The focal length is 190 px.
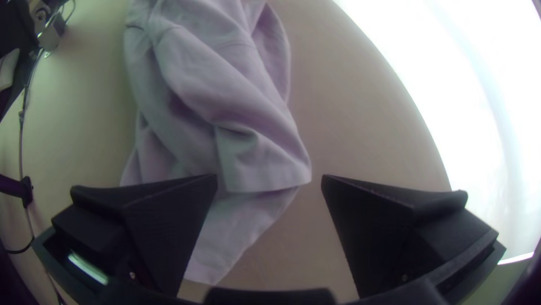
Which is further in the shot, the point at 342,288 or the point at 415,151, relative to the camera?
the point at 415,151

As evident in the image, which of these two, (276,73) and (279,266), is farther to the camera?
(276,73)

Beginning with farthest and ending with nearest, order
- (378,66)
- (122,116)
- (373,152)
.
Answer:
(378,66) > (373,152) > (122,116)

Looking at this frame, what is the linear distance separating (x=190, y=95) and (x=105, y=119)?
0.168 m

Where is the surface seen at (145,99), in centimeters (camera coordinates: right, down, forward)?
(-11.0, -2.7, 14.3)

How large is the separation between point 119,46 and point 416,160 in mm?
534

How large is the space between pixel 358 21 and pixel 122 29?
0.502 meters

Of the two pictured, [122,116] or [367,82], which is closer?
[122,116]

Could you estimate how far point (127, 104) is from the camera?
0.195 m

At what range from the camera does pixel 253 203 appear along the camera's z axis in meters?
0.149

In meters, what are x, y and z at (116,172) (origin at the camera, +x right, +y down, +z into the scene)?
(-0.176, 0.049, 0.164)

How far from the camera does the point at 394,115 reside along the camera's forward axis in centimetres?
28.5

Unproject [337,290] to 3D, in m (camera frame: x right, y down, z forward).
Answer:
(0.082, 0.200, 0.168)

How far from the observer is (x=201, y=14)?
15.4 cm

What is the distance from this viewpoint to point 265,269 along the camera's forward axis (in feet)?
0.545

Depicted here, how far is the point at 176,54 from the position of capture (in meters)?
0.129

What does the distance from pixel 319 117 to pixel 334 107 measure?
0.031 metres

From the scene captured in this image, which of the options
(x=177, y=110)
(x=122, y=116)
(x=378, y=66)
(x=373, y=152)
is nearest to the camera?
(x=177, y=110)

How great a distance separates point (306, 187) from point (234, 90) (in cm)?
13.7

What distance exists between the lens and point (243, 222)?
0.468 feet

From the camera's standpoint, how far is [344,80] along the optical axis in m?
0.282

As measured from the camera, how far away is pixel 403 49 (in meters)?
0.362

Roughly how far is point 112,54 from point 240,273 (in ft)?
1.152
